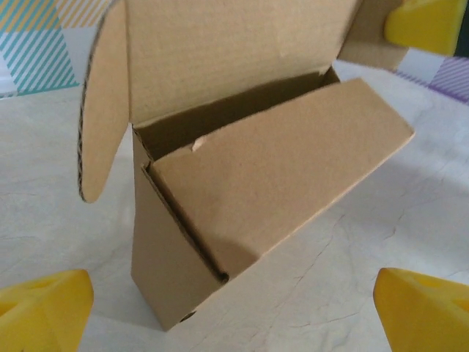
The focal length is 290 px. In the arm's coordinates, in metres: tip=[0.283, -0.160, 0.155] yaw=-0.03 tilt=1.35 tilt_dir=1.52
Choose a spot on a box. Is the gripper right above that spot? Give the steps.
Box: at (248, 191)
Where the gripper would land: (232, 285)
Gap right in the picture ≈ 0.004 m
Gap up in the picture ≈ 0.029 m
Picture right, in the arm's axes = (cos(yaw), sin(yaw)) = (cos(-0.03), sin(-0.03)) = (1.000, -0.030)
Picture up, in the arm's axes = (-sin(yaw), cos(yaw)) = (0.030, 1.000)
Move = gap right * picture right + gap up * picture up = 0.004 * (1.000, -0.030) + 0.029 * (0.030, 1.000) = (0.005, 0.029) m
New position = tip + move = (0.283, -0.160) + (0.005, 0.029) = (0.288, -0.131) m
Length of the move = sqrt(0.005^2 + 0.029^2) = 0.029 m
Lined up (within 0.02 m)? 0.029 >= 0.02, so no
